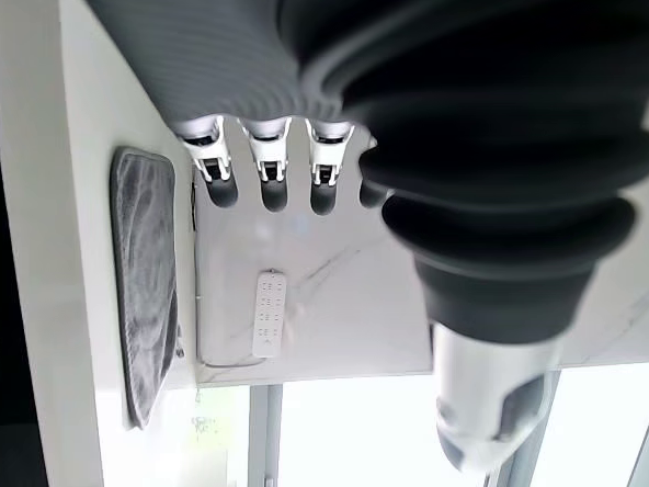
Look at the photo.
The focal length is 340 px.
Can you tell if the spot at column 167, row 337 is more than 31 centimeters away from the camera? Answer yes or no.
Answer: Yes
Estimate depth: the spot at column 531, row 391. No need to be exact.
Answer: 8 centimeters
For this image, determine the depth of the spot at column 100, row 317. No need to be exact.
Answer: 27 centimeters
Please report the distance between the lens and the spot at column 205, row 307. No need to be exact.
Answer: 81 centimeters
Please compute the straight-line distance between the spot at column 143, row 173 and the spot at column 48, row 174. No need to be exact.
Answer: 16 centimeters
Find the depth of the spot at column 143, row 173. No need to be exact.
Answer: 37 centimeters
